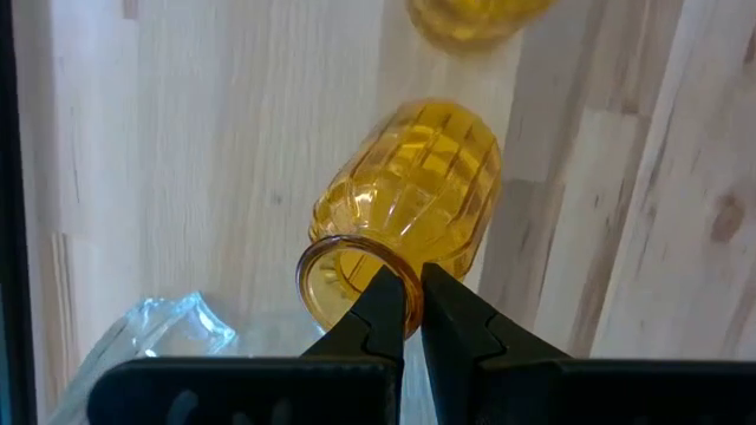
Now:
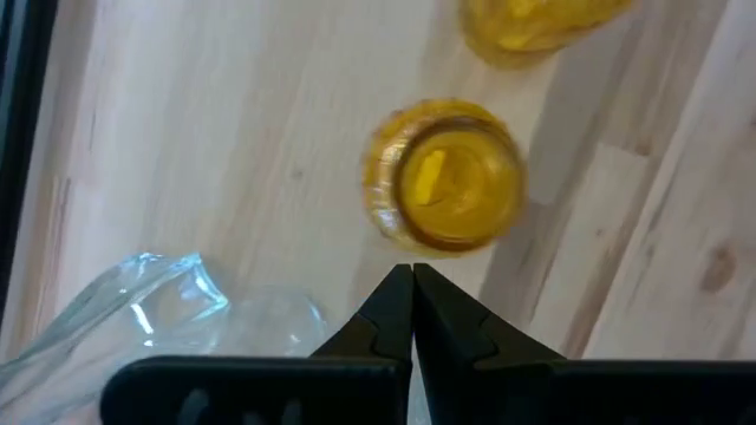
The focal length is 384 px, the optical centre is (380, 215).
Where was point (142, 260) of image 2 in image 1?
[146, 306]
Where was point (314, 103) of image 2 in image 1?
[280, 126]
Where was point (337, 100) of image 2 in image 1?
[302, 119]
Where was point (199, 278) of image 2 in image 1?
[202, 315]
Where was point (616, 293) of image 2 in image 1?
[623, 258]
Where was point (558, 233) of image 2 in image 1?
[554, 208]
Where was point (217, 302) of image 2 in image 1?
[225, 336]
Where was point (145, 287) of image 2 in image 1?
[154, 332]
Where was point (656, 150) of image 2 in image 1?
[644, 107]
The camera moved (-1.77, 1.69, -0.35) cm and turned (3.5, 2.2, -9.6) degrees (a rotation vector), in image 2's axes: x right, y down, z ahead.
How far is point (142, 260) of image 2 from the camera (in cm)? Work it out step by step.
In image 1: (146, 306)
Lens distortion: small
Without the rotation = (146, 306) rotated by (-3.5, -2.2, 9.6) degrees = (107, 290)
Shift in x = 107 - 142 = -35 px
Pixels from centre = 107 - 380 = -273 px
Depth = (focal length * move right - pixels from centre * move ahead) / shift = (384 * (-1.77) - (-273) * (-0.35)) / (-35) = (-679.68 - 95.55) / (-35) = -775.23 / (-35) = 22.1 cm
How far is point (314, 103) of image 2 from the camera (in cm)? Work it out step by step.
In image 1: (280, 126)
Lens distortion: small
Without the rotation = (280, 126) rotated by (-3.5, -2.2, 9.6) degrees = (280, 133)
Shift in x = 280 - 314 = -34 px
Pixels from centre = 280 - 380 = -100 px
Depth = (focal length * move right - pixels from centre * move ahead) / shift = (384 * (-1.77) - (-100) * (-0.35)) / (-34) = (-679.68 - 35) / (-34) = -714.68 / (-34) = 21.0 cm
